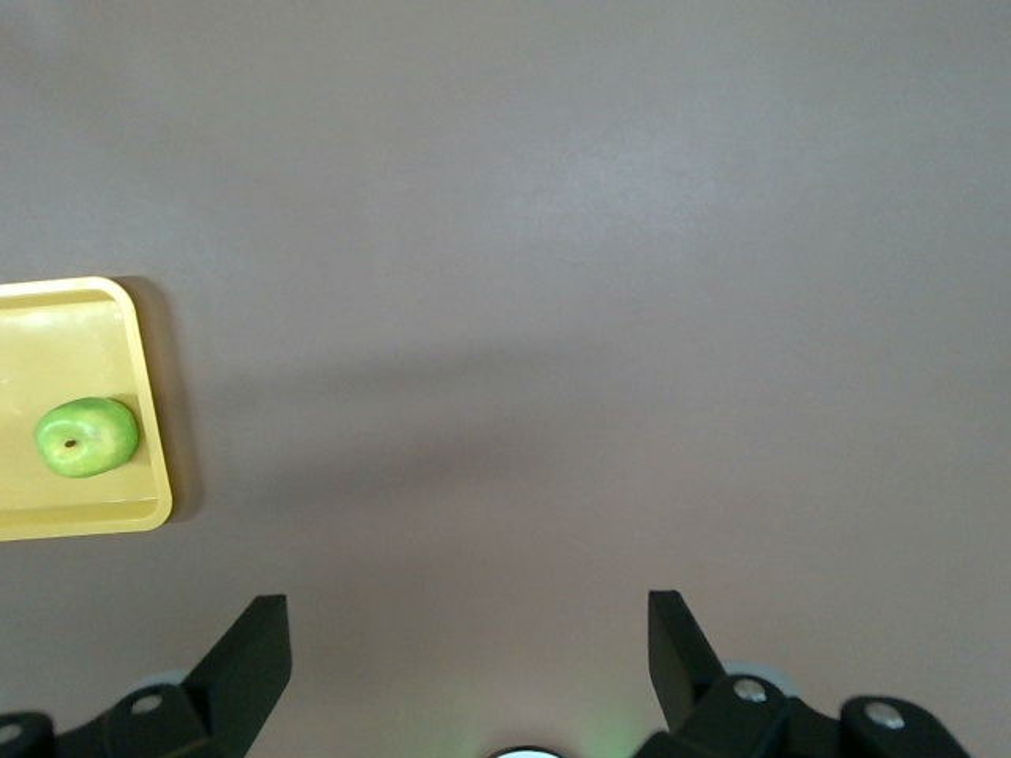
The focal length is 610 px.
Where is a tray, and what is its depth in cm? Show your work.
Position in the image: (71, 346)
Endpoints: (69, 280), (87, 532)
Apparent size = √((87 − 69)² + (532 − 280)²) = 253 px
Physical size ≈ 25.8 cm
Distance = focal length × physical size ÷ apparent size = 610 × 25.8 ÷ 253 = 62.2 cm
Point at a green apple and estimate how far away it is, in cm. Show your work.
Position in the image: (86, 438)
Endpoints: (75, 400), (99, 473)
Apparent size = √((99 − 75)² + (473 − 400)²) = 77 px
Physical size ≈ 7.5 cm
Distance = focal length × physical size ÷ apparent size = 610 × 7.5 ÷ 77 = 59.4 cm
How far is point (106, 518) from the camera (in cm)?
63.3
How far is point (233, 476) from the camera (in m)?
0.65
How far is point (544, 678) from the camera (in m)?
0.68
